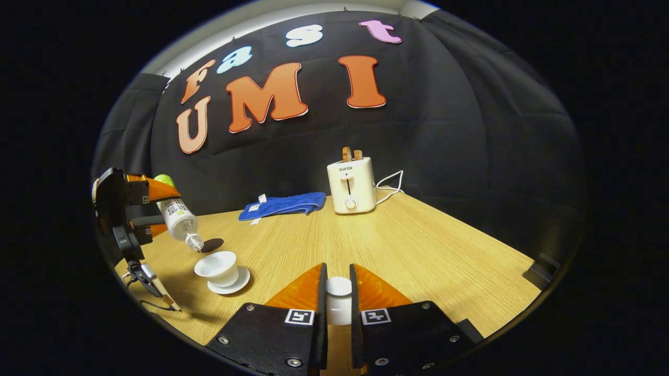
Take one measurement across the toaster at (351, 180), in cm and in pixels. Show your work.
Physical size ≈ 13.6 cm
Endpoints: (329, 184), (373, 177)
Size in pixels = √((373 - 329)² + (184 - 177)²) = 45 px
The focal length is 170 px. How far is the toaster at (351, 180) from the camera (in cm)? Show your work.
Distance = focal length × physical size / size in pixels = 170 × 13.6 / 45 = 51.4 cm
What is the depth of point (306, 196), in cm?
75.2
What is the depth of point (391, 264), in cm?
24.8
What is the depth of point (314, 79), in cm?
58.7
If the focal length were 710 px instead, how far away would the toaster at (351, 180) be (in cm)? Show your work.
Distance = focal length × physical size / size in pixels = 710 × 13.6 / 45 = 214.6 cm
